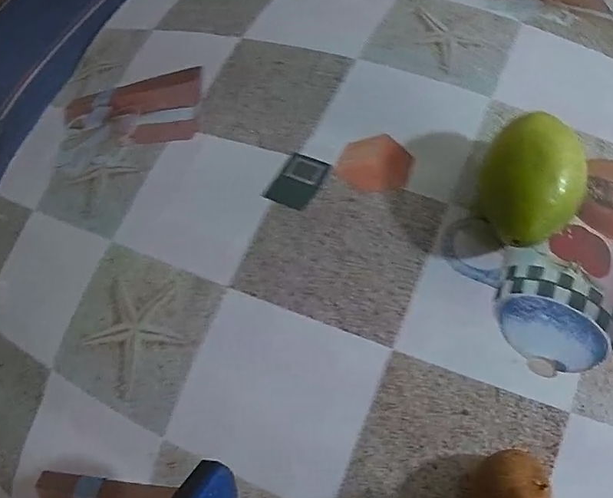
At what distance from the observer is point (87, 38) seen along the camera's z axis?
0.947 ft

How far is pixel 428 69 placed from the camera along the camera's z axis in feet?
0.68

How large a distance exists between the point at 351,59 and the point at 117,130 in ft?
0.41

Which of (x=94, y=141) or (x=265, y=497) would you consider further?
(x=94, y=141)

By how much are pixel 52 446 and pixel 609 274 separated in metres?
0.24

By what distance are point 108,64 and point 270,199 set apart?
0.532ft

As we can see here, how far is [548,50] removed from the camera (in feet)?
0.67

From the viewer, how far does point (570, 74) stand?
0.643 ft

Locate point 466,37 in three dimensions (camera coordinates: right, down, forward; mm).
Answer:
(74, -111, 214)

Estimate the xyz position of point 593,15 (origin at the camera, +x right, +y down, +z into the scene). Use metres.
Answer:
(0.155, -0.148, 0.218)

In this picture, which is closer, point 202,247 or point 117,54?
point 202,247

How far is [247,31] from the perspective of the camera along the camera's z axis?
241 millimetres

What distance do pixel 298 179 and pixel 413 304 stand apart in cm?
7.1

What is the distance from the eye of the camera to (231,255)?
186mm

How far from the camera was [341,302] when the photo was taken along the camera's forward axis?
169mm

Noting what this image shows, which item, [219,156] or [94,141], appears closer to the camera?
[219,156]

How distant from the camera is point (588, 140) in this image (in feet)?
0.59

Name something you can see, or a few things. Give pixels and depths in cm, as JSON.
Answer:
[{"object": "lone brown fruit", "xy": [511, 489], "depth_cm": 11.1}]
